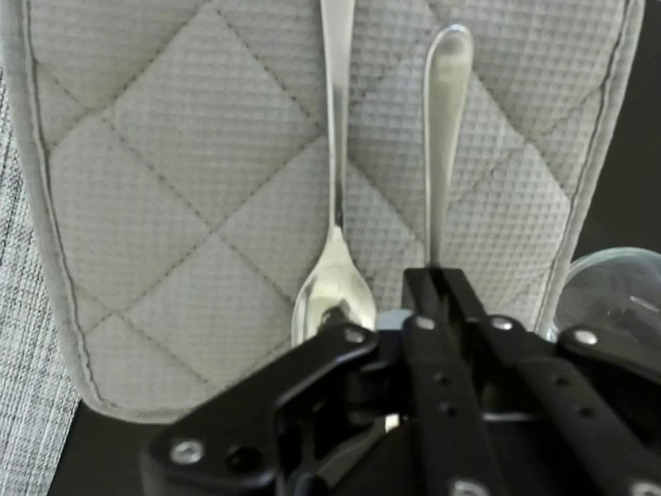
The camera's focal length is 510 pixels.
Q: Which is further off, the silver spoon at (x=337, y=268) or the silver fork at (x=447, y=96)?
A: The silver spoon.
Q: Looking at this photo, what's the depth of the point at (x=25, y=66)?
A: Somewhere near 15.7 cm.
Q: How far does the camera sit from the point at (x=381, y=364)?
A: 12.0 cm.
Q: When you look at this photo, can you tell me which of the two, the point at (x=29, y=428) or the point at (x=219, y=65), is positioned farther away from the camera that took it?
A: The more distant is the point at (x=29, y=428).
Q: I'd like the distance from the camera to the point at (x=211, y=359).
A: About 20.3 cm.
Q: What's the depth of the point at (x=230, y=218) in this frame?
A: 17.9 cm, roughly.
Q: Tell me the distance from the viewpoint to the point at (x=40, y=461).
A: 35.1 cm, roughly.
